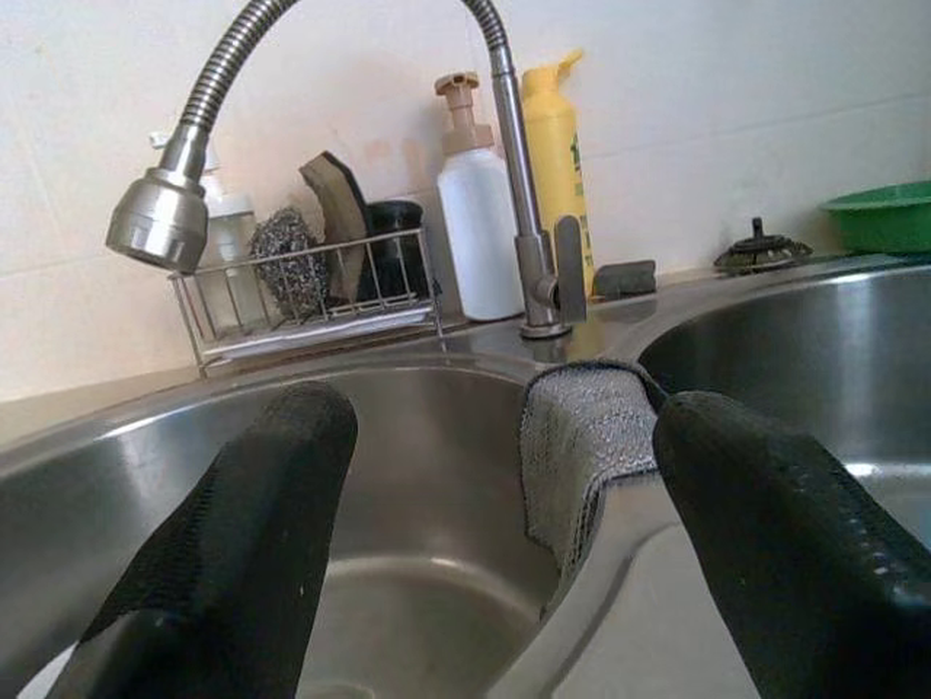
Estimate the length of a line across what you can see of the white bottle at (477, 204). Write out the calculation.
Physical span ~ 19.2 cm
Opposite edges: (453, 75), (499, 318)
Span in pixels = sqrt((499 - 453)**2 + (318 - 75)**2) = 247 px
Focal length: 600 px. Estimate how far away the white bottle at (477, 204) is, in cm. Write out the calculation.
Distance from the camera = focal length * physical span / span in pixels = 600 * 19.2 / 247 = 46.6 cm
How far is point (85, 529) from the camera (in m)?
0.398
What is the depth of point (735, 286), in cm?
47.7
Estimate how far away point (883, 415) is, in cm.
44.8
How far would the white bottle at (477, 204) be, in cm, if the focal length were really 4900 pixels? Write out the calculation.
Distance from the camera = focal length * physical span / span in pixels = 4900 * 19.2 / 247 = 380.9 cm
